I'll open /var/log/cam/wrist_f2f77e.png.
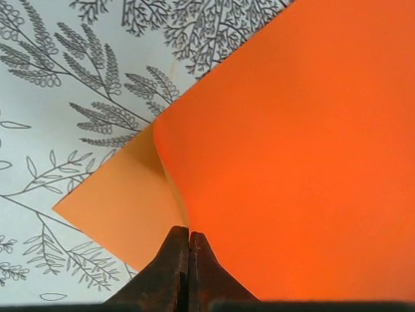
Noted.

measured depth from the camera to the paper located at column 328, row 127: 19 centimetres.
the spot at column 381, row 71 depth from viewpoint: 19 centimetres.
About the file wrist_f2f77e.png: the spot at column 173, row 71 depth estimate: 14 centimetres.
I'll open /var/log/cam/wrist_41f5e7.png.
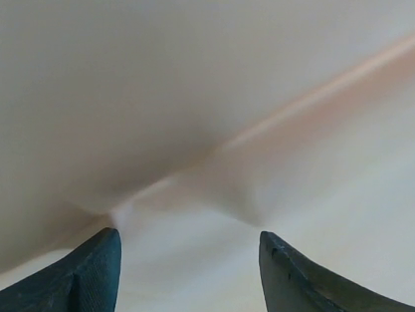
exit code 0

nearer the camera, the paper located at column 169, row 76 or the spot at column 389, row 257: The paper located at column 169, row 76.
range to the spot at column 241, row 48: 14 centimetres.
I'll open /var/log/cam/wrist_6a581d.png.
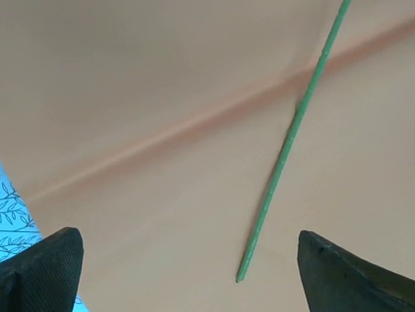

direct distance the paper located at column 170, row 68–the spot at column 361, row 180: 19 centimetres.
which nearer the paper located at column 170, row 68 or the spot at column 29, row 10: The spot at column 29, row 10.
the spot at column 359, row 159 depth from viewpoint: 32 centimetres.
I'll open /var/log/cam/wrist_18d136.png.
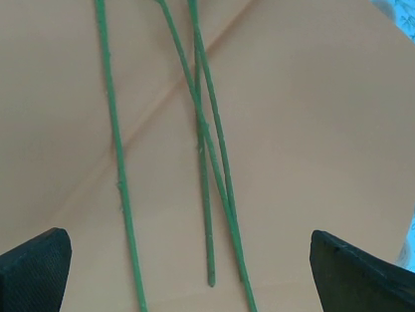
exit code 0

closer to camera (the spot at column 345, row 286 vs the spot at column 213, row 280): The spot at column 345, row 286.
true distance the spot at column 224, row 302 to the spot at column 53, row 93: 21 centimetres.
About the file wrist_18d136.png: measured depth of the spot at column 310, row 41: 44 centimetres.
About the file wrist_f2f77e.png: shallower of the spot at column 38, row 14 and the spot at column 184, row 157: The spot at column 38, row 14.
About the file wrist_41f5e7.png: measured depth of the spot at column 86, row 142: 13 centimetres.
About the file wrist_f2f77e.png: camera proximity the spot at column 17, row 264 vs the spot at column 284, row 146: The spot at column 17, row 264.
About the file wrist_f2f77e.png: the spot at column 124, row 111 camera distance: 14 centimetres.
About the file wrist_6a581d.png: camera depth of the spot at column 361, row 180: 33 centimetres.
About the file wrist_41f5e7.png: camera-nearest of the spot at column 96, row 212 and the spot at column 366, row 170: The spot at column 96, row 212.
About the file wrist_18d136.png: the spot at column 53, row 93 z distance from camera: 31 centimetres.
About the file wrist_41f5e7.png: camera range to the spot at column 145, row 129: 14 centimetres.
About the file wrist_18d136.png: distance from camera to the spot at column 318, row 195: 38 centimetres.
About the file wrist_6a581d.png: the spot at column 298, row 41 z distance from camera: 29 centimetres.
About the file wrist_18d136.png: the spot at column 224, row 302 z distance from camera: 30 centimetres.
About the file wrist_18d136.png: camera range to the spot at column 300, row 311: 33 centimetres.
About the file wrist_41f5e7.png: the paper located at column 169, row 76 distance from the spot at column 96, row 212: 6 centimetres.
